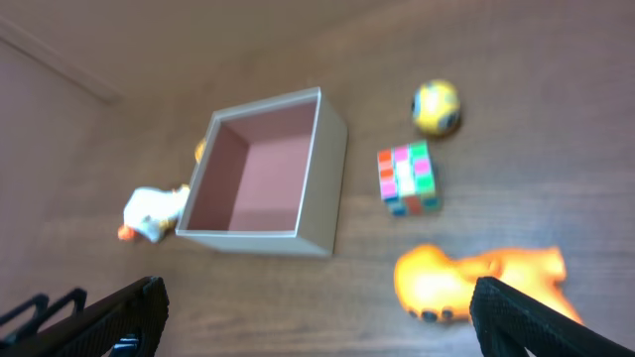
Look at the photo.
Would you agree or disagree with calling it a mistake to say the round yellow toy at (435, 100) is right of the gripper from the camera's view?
disagree

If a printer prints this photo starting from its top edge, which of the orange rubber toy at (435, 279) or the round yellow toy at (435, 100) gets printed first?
the round yellow toy

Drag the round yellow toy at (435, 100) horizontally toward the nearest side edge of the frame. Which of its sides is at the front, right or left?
right

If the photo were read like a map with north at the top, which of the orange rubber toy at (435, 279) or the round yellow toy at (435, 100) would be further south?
the orange rubber toy

